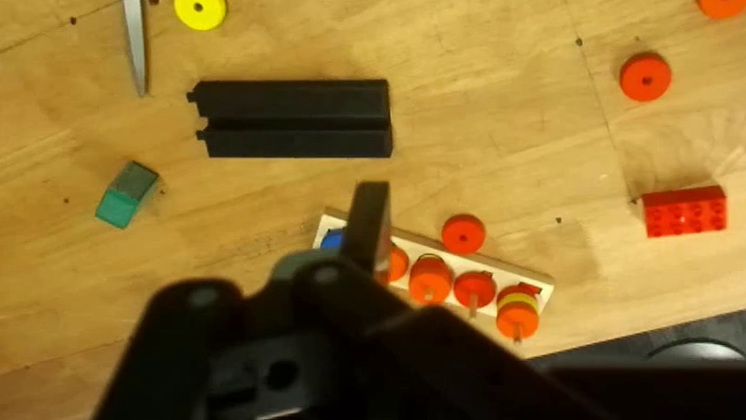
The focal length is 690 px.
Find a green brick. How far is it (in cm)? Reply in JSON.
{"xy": [129, 189], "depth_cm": 56.9}
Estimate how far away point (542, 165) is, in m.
0.570
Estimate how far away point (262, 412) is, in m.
0.114
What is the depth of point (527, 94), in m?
0.540
